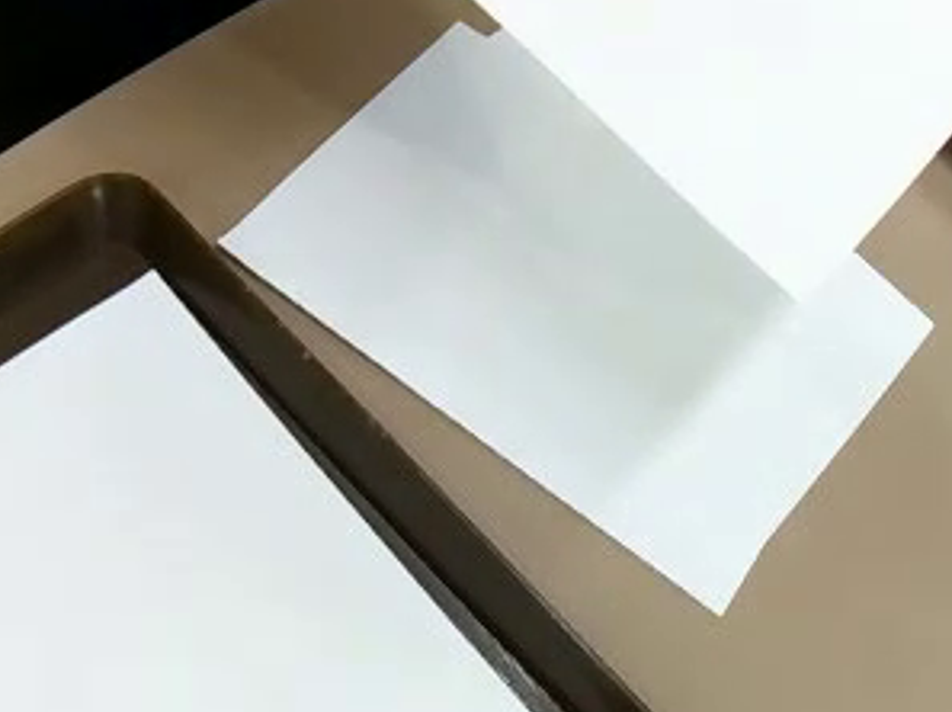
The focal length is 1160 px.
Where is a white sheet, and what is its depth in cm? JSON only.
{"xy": [472, 232], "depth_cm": 57.4}
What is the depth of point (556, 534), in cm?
52.1
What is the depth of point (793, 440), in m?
0.566
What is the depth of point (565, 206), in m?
0.592
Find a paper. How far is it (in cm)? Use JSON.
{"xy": [97, 585], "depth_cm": 46.5}
